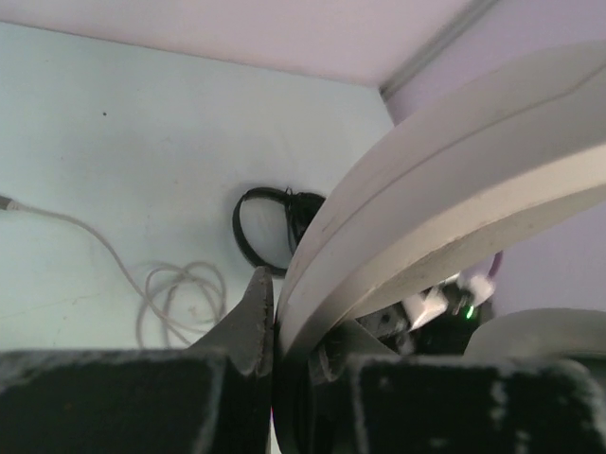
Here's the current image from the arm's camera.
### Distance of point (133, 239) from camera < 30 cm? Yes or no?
no

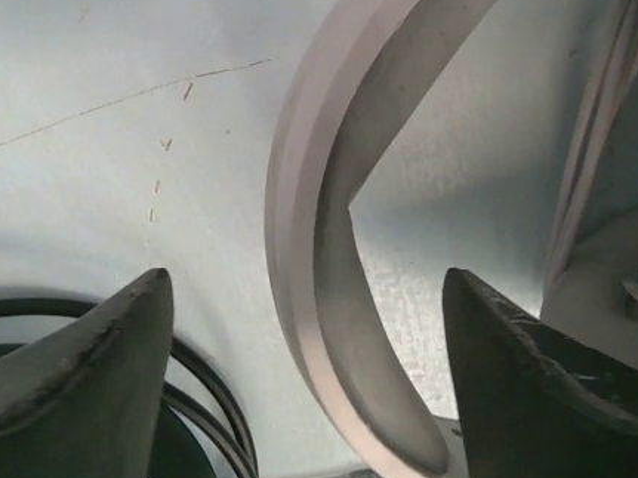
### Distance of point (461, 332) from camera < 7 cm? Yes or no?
no

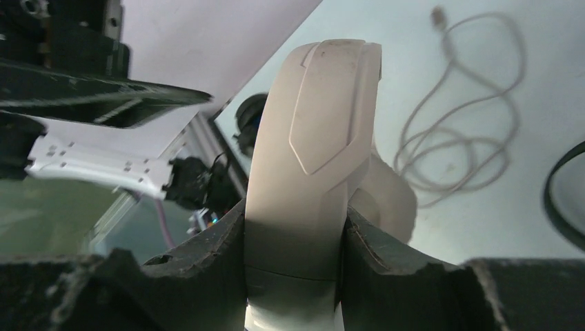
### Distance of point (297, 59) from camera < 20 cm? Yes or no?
yes

